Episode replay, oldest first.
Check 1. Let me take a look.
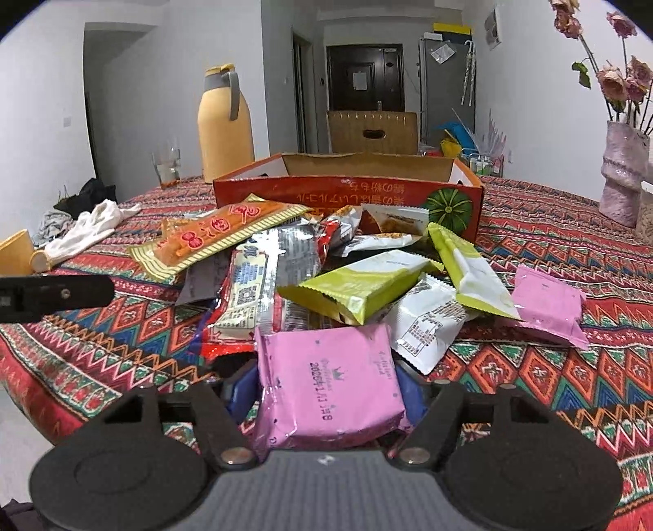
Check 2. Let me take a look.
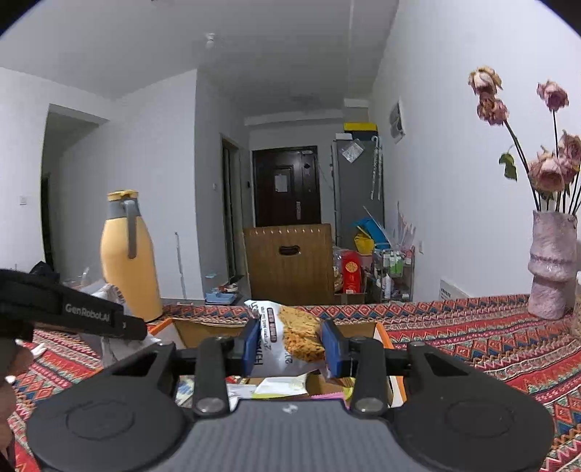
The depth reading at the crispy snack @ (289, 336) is 13.0 cm.
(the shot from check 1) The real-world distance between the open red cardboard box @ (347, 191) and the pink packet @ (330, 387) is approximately 24.9 cm.
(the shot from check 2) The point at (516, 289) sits 67.7 cm from the camera.
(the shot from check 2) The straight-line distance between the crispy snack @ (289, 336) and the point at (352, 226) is 293.6 cm.
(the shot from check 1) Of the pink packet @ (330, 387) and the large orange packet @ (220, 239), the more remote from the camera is the large orange packet.
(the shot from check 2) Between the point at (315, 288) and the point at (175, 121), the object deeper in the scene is the point at (175, 121).
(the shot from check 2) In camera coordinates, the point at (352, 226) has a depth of 295.2 cm.
